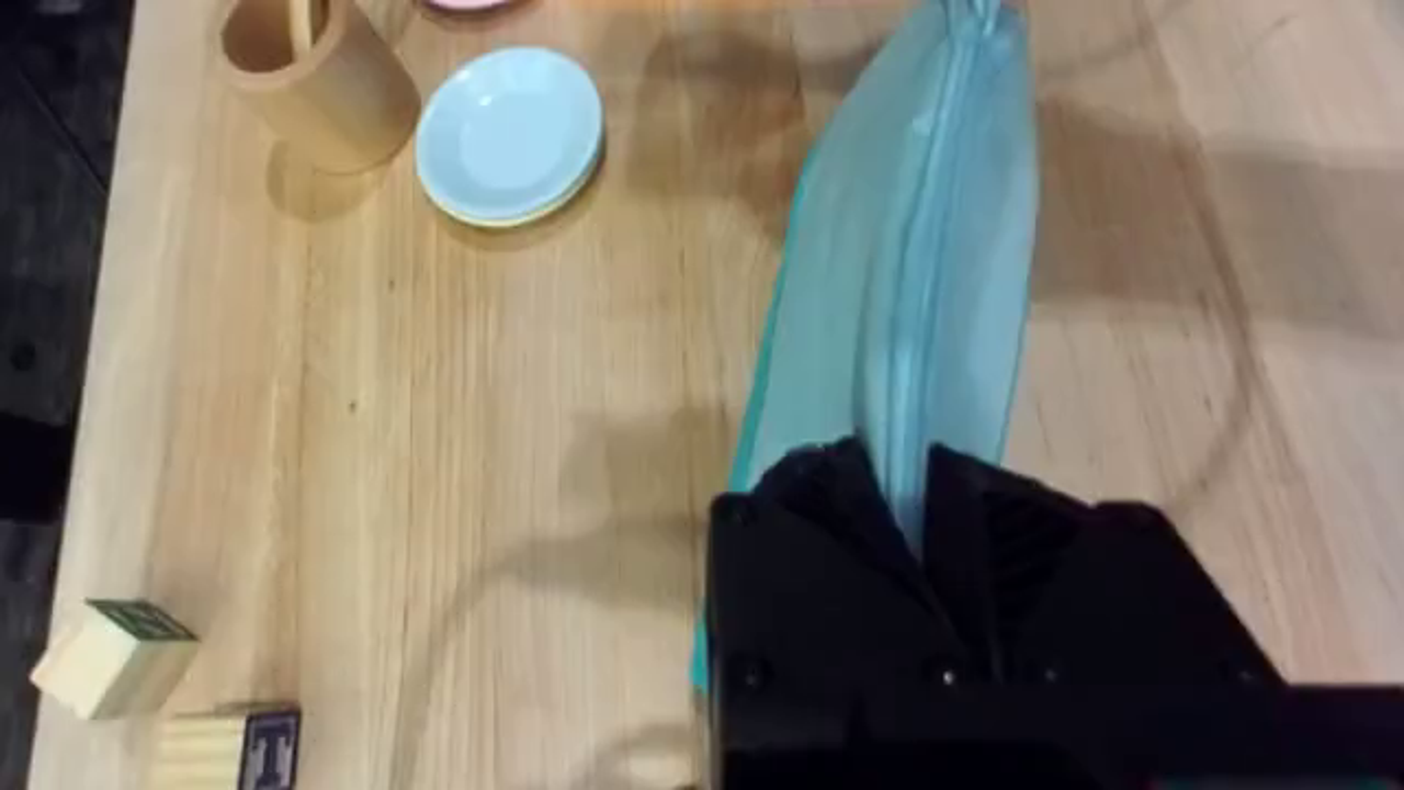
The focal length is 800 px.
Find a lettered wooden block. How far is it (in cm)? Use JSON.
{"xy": [115, 661], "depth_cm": 26.7}
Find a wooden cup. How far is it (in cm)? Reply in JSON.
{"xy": [334, 97], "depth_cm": 30.8}
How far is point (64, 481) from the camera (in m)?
1.223
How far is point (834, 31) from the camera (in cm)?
33.1
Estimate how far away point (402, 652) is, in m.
0.284
